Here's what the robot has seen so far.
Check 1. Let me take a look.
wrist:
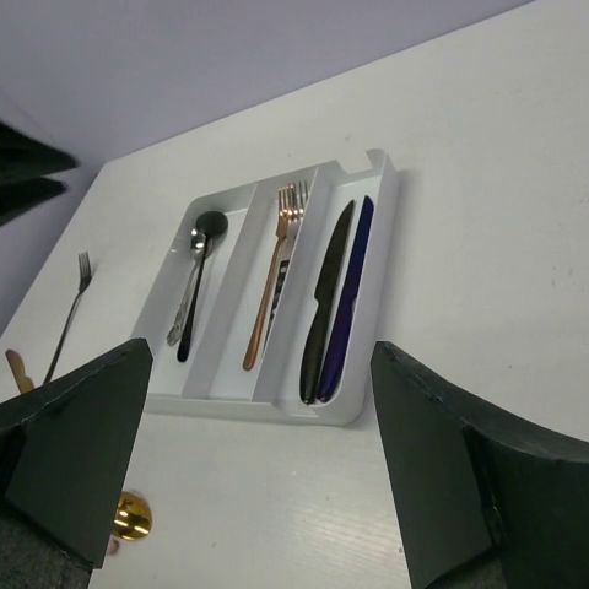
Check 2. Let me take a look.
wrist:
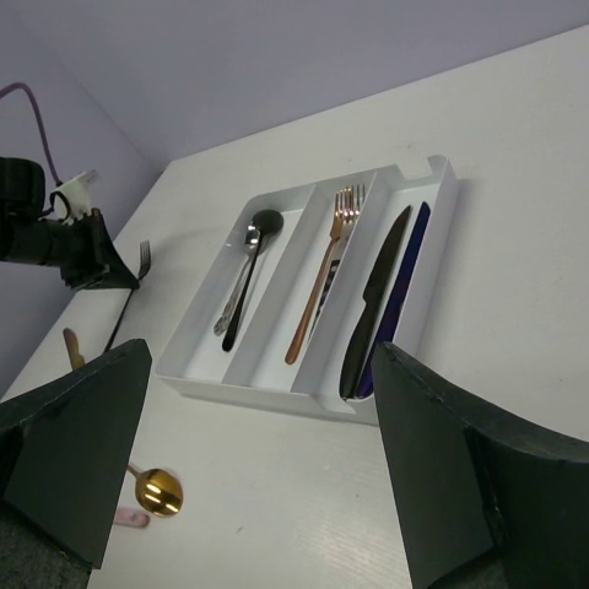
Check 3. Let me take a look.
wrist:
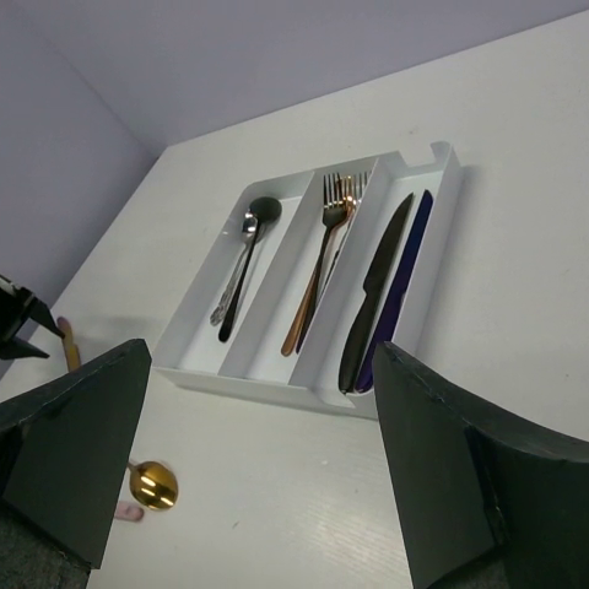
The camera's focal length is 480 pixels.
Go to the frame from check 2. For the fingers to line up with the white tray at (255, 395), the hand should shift 0.5 inches to the left.
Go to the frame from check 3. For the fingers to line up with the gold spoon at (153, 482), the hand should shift 4.0 inches to the left.
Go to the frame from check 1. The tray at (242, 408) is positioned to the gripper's left.
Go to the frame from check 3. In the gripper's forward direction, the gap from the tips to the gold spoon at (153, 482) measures 2.3 inches.
